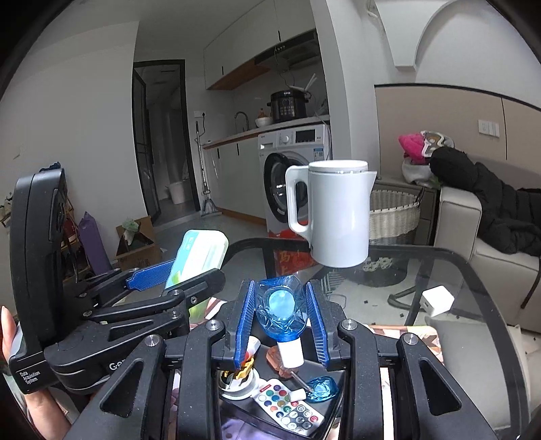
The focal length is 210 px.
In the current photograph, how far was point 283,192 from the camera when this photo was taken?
1.458 m

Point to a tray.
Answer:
(237, 406)

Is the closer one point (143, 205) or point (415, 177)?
point (415, 177)

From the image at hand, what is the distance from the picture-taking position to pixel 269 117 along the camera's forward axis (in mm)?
1449

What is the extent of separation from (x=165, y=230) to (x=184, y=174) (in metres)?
1.546

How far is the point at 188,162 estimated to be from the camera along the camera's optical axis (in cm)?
223.7

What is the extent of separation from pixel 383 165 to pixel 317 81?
93.6 centimetres

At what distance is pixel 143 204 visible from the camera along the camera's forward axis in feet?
4.703

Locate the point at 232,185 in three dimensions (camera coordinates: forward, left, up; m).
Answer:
(2.099, 0.504, 0.515)

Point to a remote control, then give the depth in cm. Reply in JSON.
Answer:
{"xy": [289, 406], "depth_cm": 16.8}

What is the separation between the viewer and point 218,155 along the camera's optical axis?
6.855 feet

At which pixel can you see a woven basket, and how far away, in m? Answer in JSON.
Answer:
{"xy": [394, 213], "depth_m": 0.799}

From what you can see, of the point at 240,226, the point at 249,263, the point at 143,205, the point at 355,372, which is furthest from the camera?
the point at 240,226

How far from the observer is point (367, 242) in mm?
449

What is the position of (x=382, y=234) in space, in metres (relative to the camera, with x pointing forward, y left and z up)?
(0.846, -0.457, 0.000)

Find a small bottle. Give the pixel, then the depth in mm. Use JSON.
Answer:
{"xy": [282, 308], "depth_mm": 110}

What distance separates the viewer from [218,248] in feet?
0.542

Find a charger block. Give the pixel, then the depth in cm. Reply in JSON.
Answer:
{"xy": [437, 300], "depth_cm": 26.2}

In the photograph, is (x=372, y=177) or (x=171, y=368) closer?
(x=171, y=368)

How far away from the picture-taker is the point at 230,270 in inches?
19.56

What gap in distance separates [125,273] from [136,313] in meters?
0.073

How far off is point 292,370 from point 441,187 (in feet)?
3.701
